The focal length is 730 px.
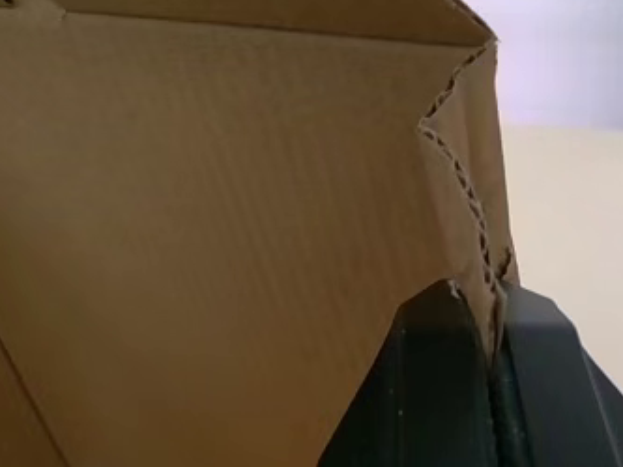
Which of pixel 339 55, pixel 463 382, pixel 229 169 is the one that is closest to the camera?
pixel 463 382

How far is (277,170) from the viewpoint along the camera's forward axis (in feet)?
0.46

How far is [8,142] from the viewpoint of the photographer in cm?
18.8

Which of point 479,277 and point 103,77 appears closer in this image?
point 479,277

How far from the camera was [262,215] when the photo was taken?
0.492 ft

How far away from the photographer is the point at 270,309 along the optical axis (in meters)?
0.17

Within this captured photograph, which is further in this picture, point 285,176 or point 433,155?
point 285,176

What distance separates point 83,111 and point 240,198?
0.04 m

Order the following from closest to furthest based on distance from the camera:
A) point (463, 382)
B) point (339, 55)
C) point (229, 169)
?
point (463, 382)
point (339, 55)
point (229, 169)

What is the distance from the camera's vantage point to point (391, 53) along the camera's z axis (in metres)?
0.11

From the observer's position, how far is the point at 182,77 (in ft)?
0.46

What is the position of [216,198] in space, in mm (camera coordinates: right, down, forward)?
(-19, -7, 155)

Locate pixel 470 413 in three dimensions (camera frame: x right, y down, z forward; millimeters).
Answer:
(14, 16, 65)

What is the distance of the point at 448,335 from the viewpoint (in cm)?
7.4

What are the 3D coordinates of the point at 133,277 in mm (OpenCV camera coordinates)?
(-44, 11, 191)

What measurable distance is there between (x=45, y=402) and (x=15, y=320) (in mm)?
37

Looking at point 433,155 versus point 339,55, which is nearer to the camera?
point 433,155

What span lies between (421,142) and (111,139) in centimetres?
9.7

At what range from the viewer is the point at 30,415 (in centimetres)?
26.6

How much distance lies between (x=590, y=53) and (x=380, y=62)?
0.69 m

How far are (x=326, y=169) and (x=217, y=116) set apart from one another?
0.02 metres

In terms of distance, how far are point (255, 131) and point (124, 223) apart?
0.06m

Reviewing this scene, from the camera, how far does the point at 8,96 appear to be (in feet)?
0.57
